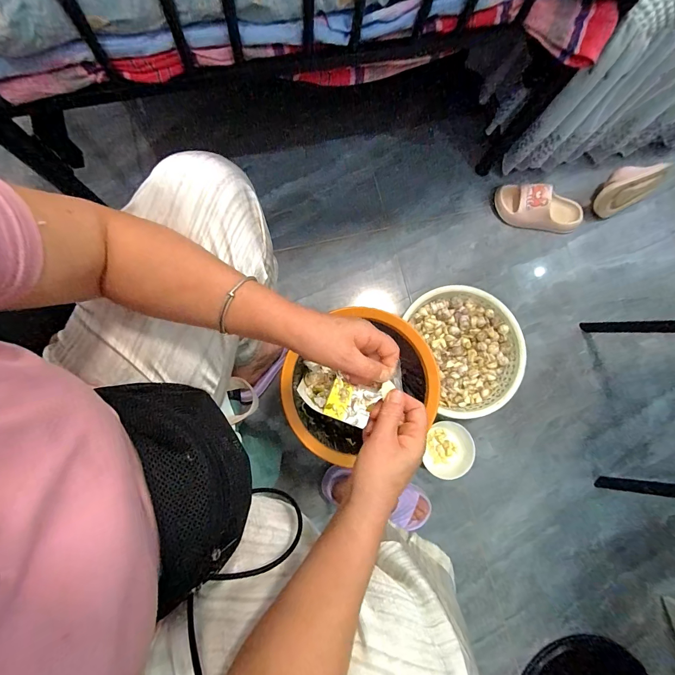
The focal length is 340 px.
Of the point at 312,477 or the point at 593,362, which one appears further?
the point at 593,362

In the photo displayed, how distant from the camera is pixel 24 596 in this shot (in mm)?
180

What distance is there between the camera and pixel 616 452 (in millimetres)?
839

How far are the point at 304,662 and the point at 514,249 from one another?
0.962m

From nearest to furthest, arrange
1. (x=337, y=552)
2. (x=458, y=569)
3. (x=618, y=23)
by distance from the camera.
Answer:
(x=337, y=552), (x=618, y=23), (x=458, y=569)

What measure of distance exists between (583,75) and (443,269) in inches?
17.40

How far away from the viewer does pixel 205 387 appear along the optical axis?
0.457 m

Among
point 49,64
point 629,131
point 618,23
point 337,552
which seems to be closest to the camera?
point 337,552

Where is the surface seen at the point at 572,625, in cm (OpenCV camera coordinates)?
(52.1, 63.9, 76.1)

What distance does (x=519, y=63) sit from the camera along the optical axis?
0.748 meters

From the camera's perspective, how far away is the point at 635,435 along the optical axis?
0.847 metres

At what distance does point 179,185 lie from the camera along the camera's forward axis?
376 mm

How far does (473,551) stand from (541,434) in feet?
1.045

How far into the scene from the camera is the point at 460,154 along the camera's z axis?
952 millimetres

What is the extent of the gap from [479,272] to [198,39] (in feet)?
2.469

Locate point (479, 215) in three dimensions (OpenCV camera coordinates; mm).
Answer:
(386, -331, 932)

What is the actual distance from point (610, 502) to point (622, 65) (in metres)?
0.910

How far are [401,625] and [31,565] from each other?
1.029 feet

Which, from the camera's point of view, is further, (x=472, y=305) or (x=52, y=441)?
(x=472, y=305)

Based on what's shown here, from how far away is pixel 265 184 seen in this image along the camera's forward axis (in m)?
0.918

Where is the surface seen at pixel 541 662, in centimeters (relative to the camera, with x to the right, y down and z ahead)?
(44.7, 71.2, 75.2)

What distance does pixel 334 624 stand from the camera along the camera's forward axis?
0.287 meters

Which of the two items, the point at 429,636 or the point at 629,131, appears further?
the point at 629,131
